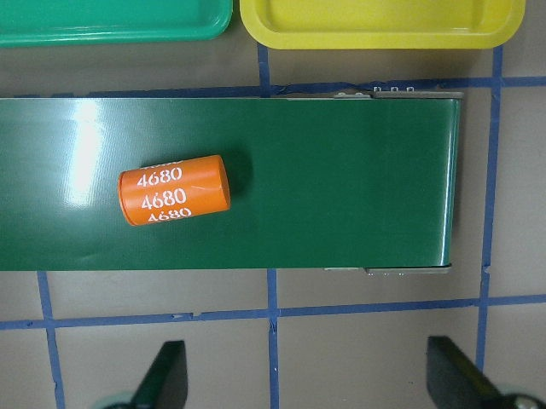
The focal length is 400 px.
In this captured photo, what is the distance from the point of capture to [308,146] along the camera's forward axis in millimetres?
341

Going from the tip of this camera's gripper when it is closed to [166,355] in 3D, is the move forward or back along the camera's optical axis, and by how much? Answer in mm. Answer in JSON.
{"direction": "back", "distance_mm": 28}

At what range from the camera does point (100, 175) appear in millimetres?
343

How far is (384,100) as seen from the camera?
0.34 meters

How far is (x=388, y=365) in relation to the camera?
459 mm

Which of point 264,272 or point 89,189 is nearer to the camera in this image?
point 89,189

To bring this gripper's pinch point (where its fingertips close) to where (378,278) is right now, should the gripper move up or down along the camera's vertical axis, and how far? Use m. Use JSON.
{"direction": "down", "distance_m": 0.024}

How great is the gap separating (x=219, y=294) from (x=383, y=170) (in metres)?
0.22

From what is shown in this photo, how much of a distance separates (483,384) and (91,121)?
0.33 m

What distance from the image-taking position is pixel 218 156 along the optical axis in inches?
12.96

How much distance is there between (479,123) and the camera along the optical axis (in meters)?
0.41

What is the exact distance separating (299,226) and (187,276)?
0.15 metres

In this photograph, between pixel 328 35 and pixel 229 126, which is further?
pixel 328 35

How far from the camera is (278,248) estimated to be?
0.35 m

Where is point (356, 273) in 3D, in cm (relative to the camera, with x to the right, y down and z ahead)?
(9.0, 7.7, 43.7)

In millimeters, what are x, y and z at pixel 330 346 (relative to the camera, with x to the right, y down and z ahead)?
(63, 162, 452)

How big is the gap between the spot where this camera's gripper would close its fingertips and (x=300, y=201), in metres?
0.20

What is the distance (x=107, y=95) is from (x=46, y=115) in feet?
0.25

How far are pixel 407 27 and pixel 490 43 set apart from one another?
78mm

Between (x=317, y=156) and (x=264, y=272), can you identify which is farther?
(x=264, y=272)

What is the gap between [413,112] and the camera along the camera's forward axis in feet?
1.11

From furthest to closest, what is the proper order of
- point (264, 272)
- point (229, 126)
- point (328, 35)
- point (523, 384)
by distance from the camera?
point (523, 384), point (264, 272), point (328, 35), point (229, 126)

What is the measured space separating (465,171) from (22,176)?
0.43m

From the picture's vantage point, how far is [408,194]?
35.0 centimetres

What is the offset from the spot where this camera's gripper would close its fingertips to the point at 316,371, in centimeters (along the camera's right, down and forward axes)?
(3.6, 13.6, 29.7)

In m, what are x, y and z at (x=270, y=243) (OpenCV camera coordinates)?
(-0.004, 0.035, 0.354)

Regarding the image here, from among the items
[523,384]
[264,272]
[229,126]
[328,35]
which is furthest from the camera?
[523,384]
